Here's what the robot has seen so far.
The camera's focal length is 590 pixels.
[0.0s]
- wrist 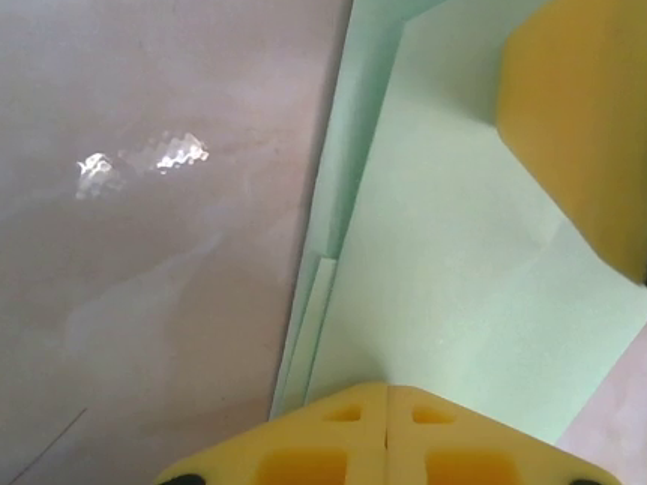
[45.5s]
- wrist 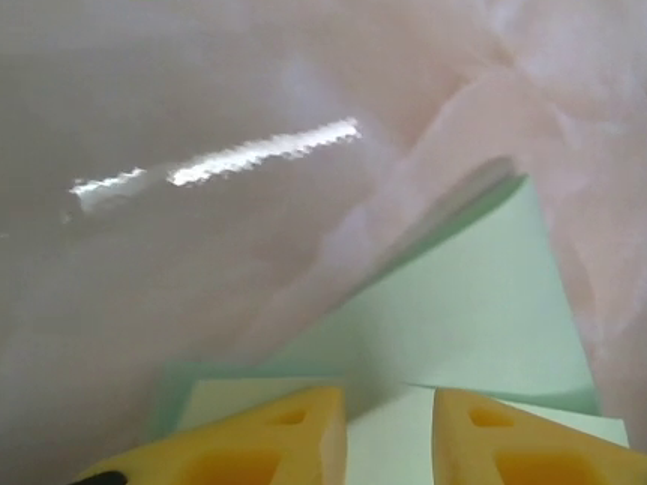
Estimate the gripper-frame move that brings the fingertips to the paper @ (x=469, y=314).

Right by 1.5 centimeters, up by 0.3 centimeters, forward by 2.1 centimeters.

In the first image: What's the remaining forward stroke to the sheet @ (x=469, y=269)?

2.1 centimeters.

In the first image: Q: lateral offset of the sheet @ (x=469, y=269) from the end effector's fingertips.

Right by 1.4 centimeters.

